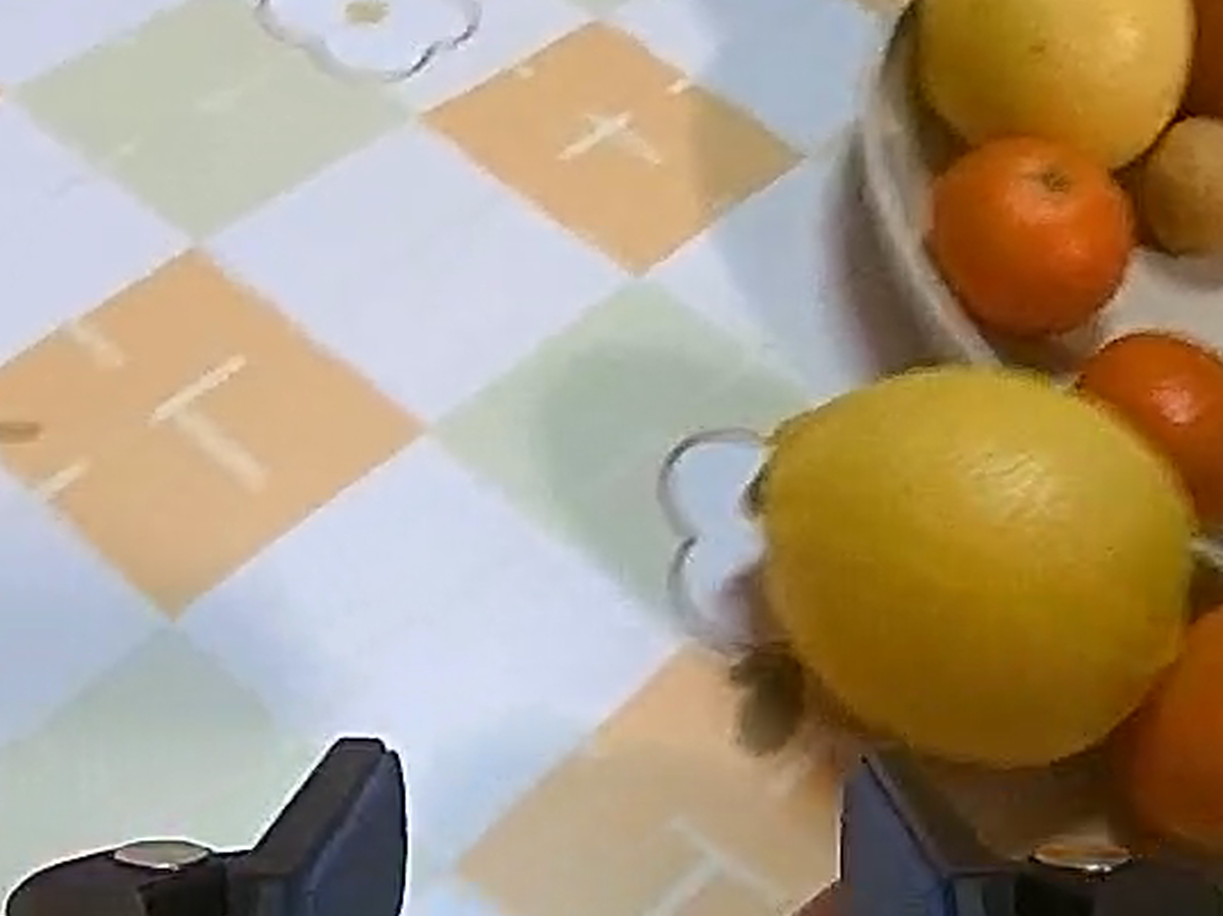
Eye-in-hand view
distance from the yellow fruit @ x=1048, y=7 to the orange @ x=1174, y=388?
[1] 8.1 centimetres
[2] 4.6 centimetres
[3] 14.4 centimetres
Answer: 1
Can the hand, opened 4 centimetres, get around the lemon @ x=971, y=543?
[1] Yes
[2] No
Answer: 2
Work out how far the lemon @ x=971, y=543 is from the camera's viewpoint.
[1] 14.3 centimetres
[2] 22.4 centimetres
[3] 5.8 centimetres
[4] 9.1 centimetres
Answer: 2
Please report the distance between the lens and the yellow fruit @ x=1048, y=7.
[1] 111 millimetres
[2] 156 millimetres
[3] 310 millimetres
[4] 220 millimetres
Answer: 3
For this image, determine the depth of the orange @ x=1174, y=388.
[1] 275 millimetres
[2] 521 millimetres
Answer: 1
